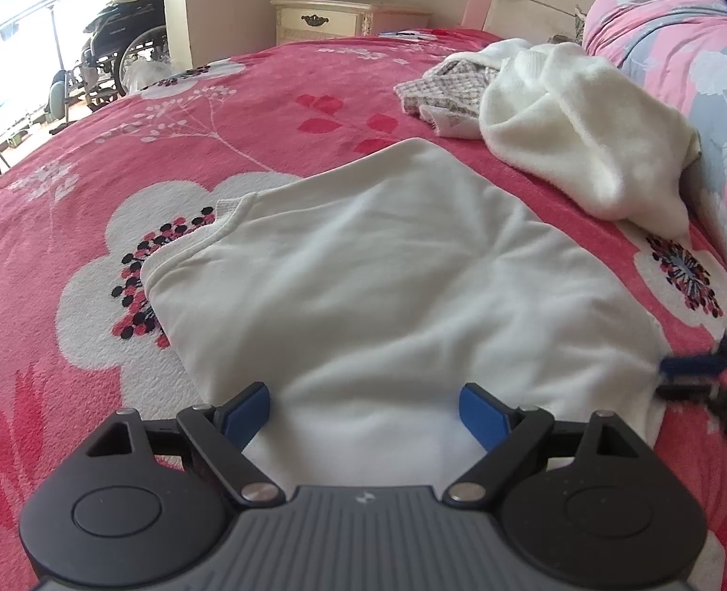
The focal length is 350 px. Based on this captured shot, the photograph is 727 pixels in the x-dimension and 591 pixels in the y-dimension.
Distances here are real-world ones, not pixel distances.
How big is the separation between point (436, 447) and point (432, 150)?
23.8cm

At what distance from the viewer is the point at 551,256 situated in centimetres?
22.0

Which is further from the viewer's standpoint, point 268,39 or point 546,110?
point 268,39

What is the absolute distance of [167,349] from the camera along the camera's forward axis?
0.605ft

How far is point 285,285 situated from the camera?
0.179 meters

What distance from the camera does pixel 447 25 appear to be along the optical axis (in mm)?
1117

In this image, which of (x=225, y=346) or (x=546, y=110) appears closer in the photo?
(x=225, y=346)

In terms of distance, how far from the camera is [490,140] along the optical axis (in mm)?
355

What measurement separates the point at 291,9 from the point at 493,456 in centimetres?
166.9

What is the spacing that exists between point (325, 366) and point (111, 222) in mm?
250

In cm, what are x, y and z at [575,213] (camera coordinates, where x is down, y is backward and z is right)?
(-8.7, -31.3, 22.1)

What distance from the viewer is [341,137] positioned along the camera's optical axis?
36.6 centimetres

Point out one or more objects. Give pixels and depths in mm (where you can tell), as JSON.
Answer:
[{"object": "wheelchair", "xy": [122, 47]}, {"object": "nightstand", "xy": [333, 19], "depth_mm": 1035}, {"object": "white garment", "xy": [385, 278], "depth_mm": 194}, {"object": "pink flowered blanket", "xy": [125, 164], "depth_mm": 308}, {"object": "checked cloth", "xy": [446, 89], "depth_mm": 426}]

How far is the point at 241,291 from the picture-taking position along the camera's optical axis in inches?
6.93

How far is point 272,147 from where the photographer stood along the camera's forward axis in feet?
1.125

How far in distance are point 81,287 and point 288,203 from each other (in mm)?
177

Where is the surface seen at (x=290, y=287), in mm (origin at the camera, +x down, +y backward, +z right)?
(-4, -179, -37)

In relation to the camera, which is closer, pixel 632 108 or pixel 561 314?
pixel 561 314
